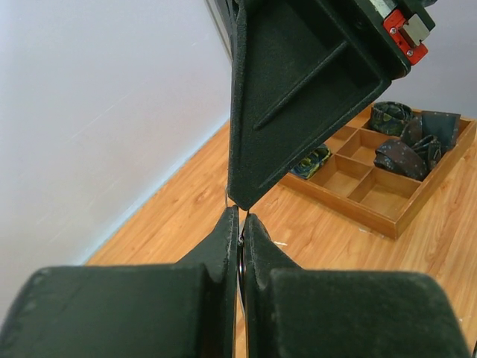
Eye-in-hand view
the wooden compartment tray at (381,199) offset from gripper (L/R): 24.2 centimetres right
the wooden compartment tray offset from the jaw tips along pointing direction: 23.1 centimetres
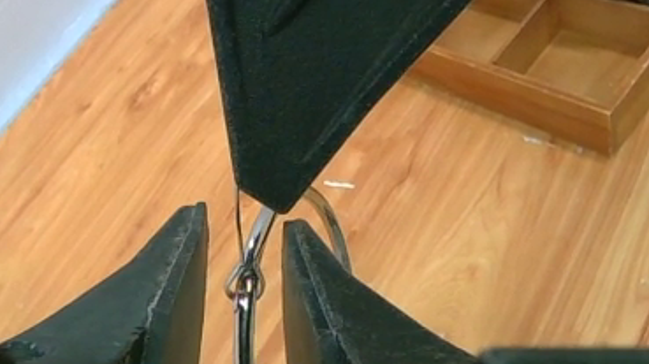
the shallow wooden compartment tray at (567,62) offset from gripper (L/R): 23.6 centimetres right
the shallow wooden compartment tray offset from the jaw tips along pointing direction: 29.8 centimetres
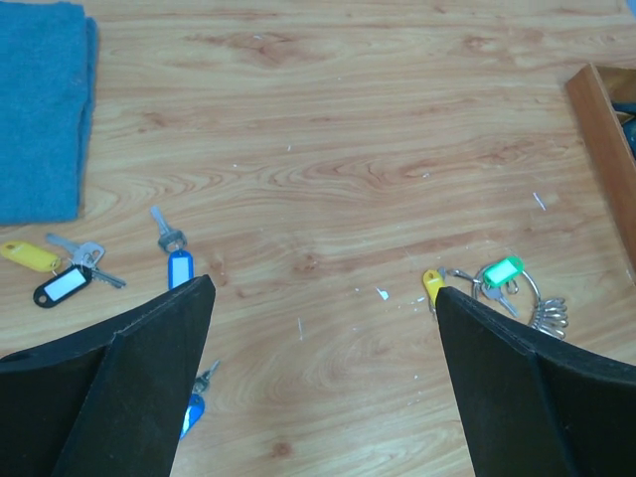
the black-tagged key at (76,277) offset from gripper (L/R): 22.1 centimetres left
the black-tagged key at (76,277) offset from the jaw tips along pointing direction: 10.8 centimetres
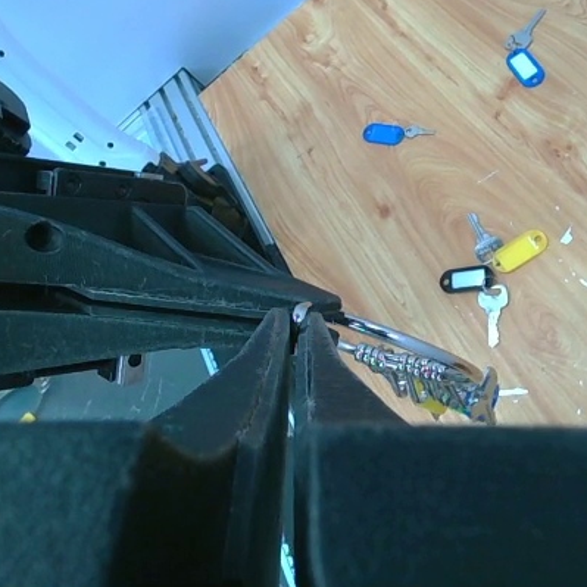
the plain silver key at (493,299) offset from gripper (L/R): 15.3 centimetres right
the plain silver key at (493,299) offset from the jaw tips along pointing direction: 20.1 centimetres
